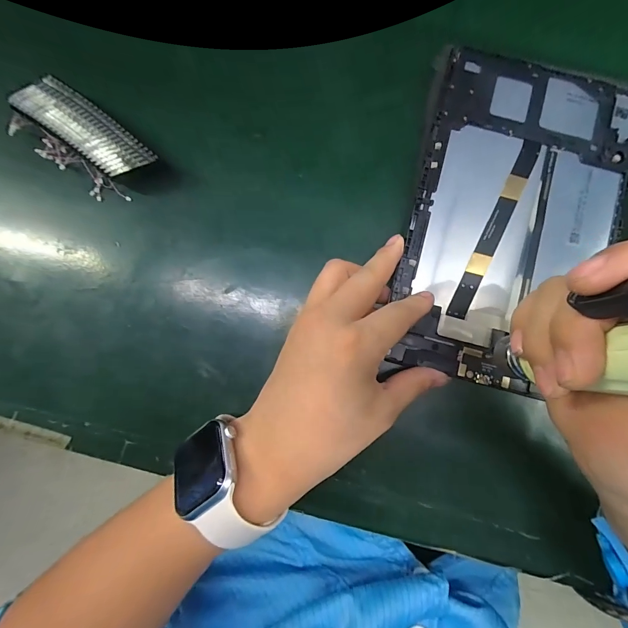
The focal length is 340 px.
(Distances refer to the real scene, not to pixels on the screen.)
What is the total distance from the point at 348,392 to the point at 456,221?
150 millimetres

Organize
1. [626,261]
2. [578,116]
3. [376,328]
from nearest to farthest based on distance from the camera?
1. [626,261]
2. [376,328]
3. [578,116]

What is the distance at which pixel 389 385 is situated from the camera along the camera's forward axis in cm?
21.1

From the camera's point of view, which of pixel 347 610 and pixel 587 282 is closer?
pixel 587 282

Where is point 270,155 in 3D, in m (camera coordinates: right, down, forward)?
(-0.032, -0.122, 0.263)

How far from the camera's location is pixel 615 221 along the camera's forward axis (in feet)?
0.763

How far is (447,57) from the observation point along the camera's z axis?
0.247 metres

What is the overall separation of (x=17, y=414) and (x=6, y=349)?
4.7 cm

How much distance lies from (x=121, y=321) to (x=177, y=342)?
0.139 feet

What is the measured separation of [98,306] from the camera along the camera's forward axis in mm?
256

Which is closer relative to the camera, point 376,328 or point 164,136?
point 376,328

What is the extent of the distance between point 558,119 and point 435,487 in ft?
0.939

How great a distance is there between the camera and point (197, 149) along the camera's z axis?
26.0cm

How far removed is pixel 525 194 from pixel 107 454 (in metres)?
0.351

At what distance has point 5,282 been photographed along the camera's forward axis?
0.260 metres

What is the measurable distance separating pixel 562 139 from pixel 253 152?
0.756 ft

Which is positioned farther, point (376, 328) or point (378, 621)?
point (378, 621)

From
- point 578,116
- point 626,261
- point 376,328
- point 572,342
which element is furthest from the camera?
point 578,116

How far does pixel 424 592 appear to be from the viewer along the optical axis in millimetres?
264

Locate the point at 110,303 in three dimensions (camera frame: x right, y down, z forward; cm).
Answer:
(-14.6, -0.7, 25.5)

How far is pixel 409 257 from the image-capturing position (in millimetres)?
237

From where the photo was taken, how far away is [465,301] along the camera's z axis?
234 millimetres

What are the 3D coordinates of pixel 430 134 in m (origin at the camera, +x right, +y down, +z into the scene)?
(0.087, -0.133, 0.244)
